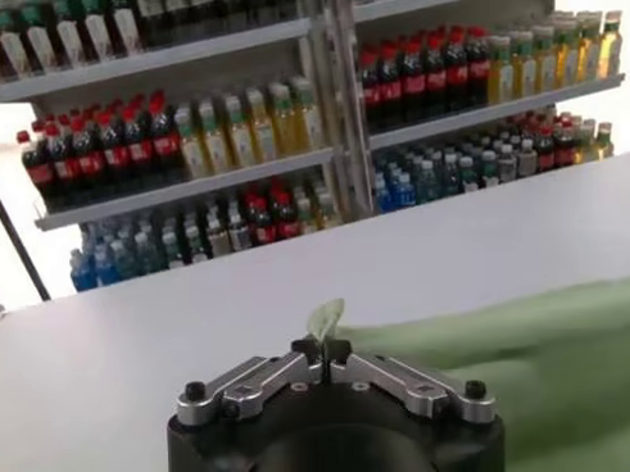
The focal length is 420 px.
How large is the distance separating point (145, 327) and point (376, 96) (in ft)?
3.378

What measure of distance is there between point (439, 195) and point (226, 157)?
0.697 metres

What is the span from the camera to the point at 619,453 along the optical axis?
25.4 centimetres

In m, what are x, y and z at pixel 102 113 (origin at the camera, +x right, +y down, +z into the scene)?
(-0.616, -0.353, 1.194)

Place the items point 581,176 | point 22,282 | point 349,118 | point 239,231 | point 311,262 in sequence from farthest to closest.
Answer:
point 22,282 > point 239,231 > point 349,118 > point 581,176 > point 311,262

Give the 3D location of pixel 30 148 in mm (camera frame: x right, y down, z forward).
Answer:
(-789, -243, 1130)

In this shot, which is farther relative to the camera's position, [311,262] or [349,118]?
[349,118]

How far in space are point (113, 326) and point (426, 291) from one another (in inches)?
13.76

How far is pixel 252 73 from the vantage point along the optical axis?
57.88 inches

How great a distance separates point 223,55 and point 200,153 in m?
0.421

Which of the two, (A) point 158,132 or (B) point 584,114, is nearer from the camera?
(A) point 158,132

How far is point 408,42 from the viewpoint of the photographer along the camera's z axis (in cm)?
127.7

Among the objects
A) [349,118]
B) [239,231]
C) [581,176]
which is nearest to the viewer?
[581,176]

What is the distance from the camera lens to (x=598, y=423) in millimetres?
267

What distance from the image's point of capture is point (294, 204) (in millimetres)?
1357

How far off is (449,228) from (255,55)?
1.155m

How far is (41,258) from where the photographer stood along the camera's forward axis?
175.7cm

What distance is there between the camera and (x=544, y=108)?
1579mm

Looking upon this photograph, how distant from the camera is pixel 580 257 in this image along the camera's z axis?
44.4 centimetres

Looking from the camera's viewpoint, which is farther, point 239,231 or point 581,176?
point 239,231

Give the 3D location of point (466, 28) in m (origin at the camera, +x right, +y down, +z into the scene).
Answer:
(0.476, -0.652, 1.360)

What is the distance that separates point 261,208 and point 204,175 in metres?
0.200

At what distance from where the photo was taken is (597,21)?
1.334 m
